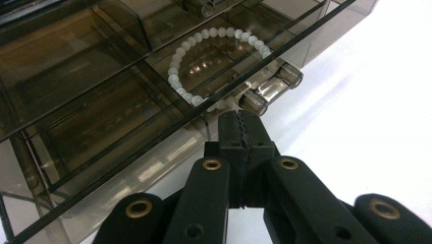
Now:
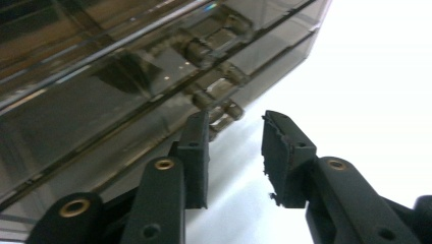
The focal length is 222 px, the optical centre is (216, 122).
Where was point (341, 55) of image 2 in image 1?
[353, 32]
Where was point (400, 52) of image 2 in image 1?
[418, 27]
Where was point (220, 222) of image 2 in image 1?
hidden
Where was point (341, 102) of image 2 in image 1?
[353, 78]
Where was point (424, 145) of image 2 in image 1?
out of view
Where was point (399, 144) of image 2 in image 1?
[418, 119]
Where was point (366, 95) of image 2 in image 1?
[380, 70]
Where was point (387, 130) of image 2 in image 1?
[404, 105]
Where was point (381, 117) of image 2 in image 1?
[397, 92]
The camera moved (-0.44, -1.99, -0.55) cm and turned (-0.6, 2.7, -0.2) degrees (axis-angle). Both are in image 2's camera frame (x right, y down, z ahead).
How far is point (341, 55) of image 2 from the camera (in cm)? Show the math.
Same point in image 1: (353, 32)
Lens distortion: small
Corrected for the turn = (353, 32) rotated by (0.6, -2.7, 0.2) degrees = (340, 32)
Disparity in y = 32 − 55 = -23 px
Pixels from centre = 32 − 122 = -90 px
Depth = (focal length × move down − pixels from centre × move ahead) / disparity = (222 × (-1.99) − (-90) × (-0.55)) / (-23) = (-441.78 − 49.5) / (-23) = -491.28 / (-23) = 21.4 cm
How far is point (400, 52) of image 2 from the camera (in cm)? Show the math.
Same point in image 1: (418, 27)
Lens distortion: small
Corrected for the turn = (418, 27) rotated by (0.6, -2.7, 0.2) degrees = (401, 29)
Disparity in y = 29 − 52 = -23 px
Pixels from centre = 29 − 122 = -93 px
Depth = (focal length × move down − pixels from centre × move ahead) / disparity = (222 × (-1.99) − (-93) × (-0.55)) / (-23) = (-441.78 − 51.15) / (-23) = -492.93 / (-23) = 21.4 cm
